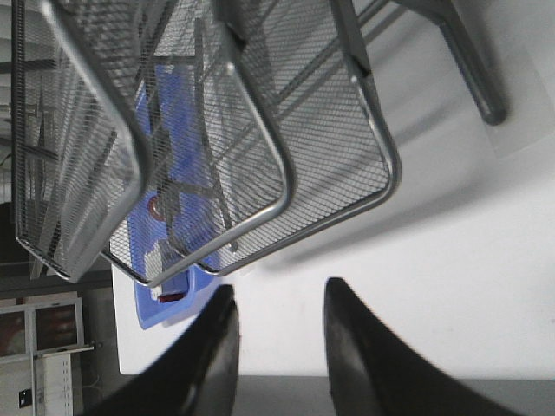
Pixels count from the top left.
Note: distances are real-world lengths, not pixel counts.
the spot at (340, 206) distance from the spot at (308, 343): 0.163 metres.
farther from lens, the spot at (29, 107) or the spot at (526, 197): The spot at (29, 107).
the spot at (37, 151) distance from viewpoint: 0.358 metres.
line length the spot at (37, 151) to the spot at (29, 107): 0.042 metres.
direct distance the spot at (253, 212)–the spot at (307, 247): 0.158 metres.
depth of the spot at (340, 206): 0.230 metres.
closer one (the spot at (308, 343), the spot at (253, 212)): The spot at (253, 212).
